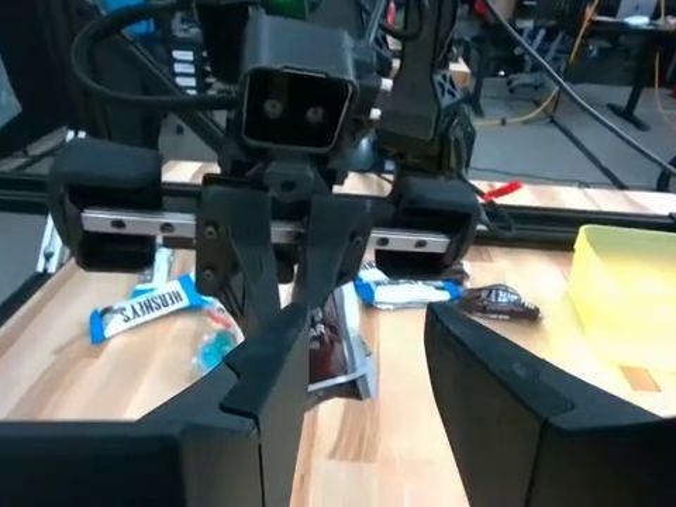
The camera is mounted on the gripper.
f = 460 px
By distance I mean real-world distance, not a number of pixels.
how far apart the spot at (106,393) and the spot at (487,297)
0.32 metres
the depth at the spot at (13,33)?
2.58 metres
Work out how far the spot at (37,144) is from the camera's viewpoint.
2.90 metres
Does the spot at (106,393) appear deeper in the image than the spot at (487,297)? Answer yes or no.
no
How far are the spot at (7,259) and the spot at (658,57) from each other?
4.69 metres
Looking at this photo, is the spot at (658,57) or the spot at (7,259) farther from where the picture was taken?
the spot at (658,57)
